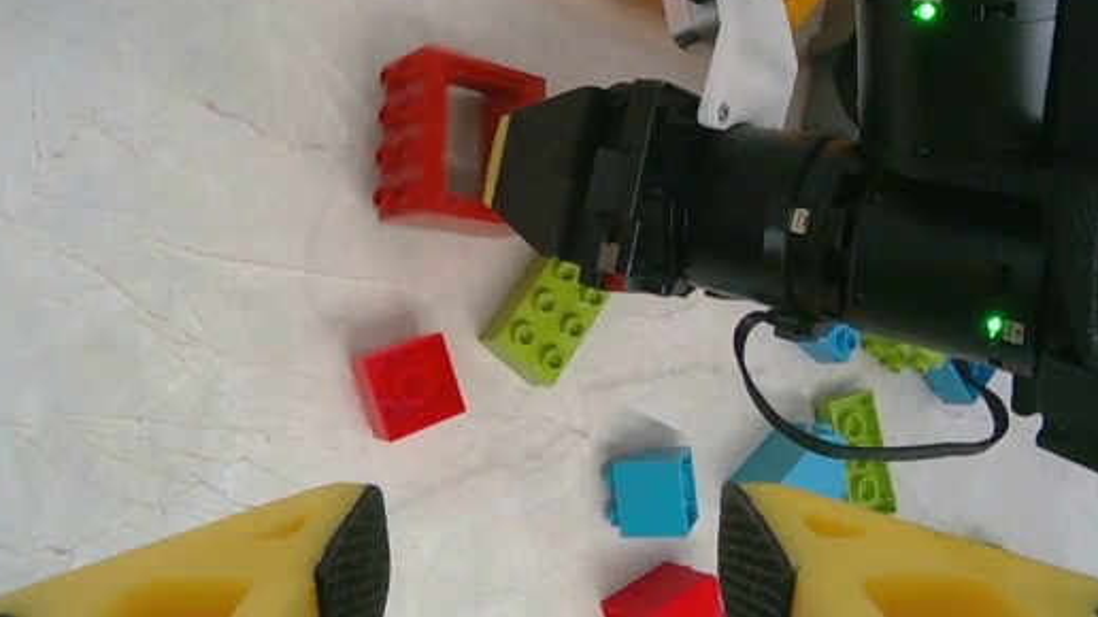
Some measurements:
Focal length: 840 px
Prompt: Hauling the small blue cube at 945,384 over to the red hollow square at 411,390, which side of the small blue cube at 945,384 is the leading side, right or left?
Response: left

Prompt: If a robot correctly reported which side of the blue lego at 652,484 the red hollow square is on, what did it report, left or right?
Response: left

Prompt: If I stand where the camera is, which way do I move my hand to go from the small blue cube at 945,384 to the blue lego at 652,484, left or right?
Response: left

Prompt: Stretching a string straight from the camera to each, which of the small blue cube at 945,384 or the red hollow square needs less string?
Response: the red hollow square

